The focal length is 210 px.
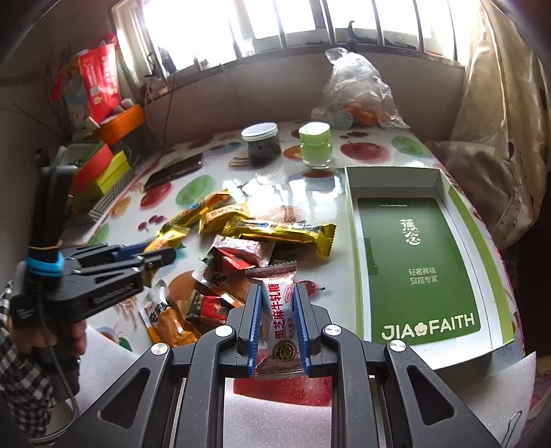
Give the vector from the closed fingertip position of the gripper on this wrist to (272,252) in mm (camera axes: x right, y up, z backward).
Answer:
(-4, 17, -103)

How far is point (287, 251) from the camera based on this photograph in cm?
23.0

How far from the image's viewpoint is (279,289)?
115 millimetres

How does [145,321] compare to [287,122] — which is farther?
[287,122]

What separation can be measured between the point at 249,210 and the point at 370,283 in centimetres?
18.1

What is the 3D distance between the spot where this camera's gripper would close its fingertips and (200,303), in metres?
0.099

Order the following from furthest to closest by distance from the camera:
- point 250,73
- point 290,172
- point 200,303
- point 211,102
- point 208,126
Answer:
1. point 208,126
2. point 211,102
3. point 250,73
4. point 290,172
5. point 200,303

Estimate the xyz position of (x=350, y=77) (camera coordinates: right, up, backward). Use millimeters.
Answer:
(164, 341, -344)

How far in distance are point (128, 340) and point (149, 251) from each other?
123 mm

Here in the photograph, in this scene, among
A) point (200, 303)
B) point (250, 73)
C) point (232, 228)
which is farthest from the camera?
point (250, 73)

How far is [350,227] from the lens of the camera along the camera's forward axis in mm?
230

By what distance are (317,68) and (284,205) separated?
0.461 metres

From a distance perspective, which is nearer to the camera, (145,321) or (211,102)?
(145,321)

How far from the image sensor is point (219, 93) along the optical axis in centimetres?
53.0

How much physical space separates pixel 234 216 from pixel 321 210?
112mm

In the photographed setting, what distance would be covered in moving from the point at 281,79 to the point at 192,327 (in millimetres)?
618

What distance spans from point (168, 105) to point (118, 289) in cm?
69.3

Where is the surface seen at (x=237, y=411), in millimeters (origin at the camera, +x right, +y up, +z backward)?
(-30, -140, -123)

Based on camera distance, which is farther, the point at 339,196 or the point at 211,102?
the point at 211,102

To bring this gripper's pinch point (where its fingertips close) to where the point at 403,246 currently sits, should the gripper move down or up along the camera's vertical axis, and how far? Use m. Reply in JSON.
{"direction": "up", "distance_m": 0.024}

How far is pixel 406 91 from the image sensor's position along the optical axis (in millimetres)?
423

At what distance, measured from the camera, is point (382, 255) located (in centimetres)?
19.7

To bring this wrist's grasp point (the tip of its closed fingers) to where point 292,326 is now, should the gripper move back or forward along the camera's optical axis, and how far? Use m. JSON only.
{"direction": "back", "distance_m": 0.027}

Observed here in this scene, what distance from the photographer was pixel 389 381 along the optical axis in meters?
0.050

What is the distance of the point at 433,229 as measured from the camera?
0.655ft

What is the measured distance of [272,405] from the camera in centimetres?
12.4

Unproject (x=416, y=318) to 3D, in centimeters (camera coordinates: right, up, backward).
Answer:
(12.5, -7.3, -14.5)
